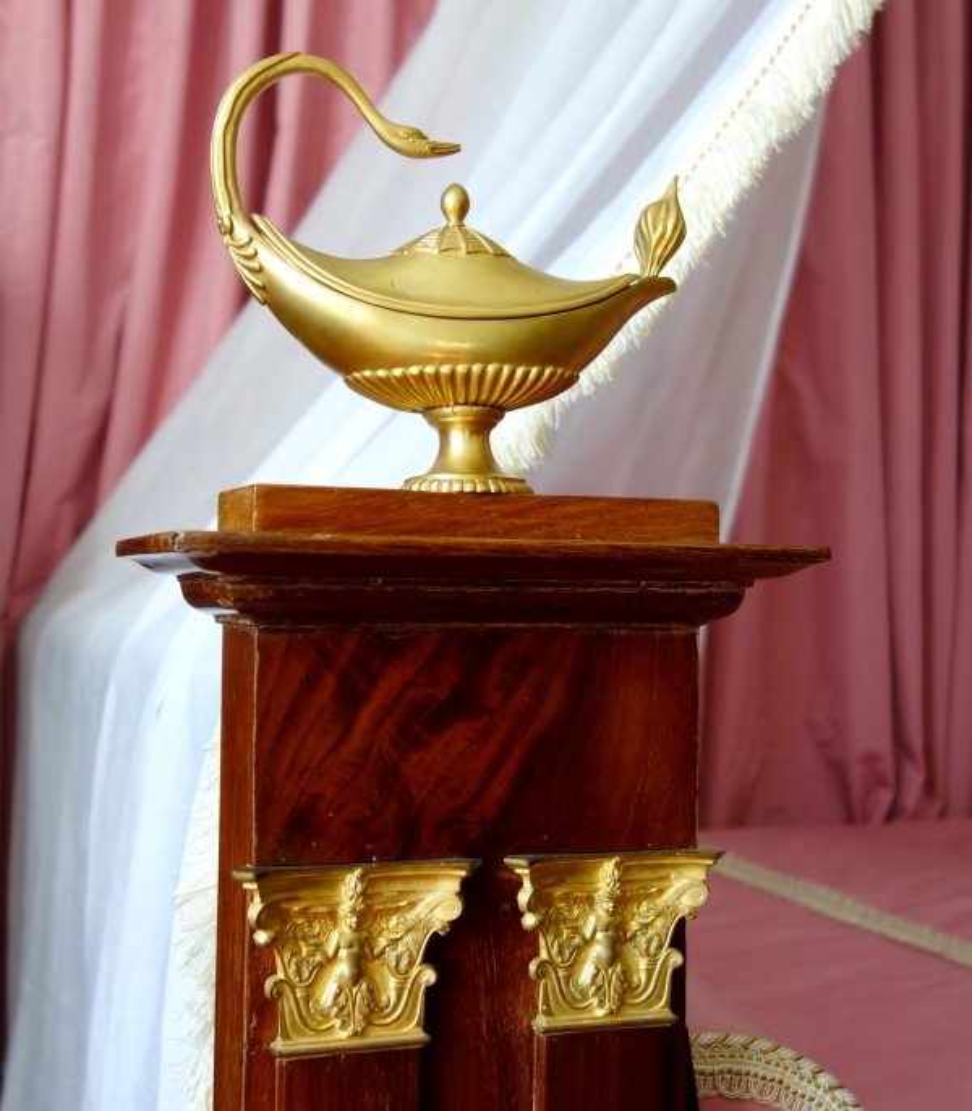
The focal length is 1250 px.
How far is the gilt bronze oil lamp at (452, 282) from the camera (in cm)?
60.2
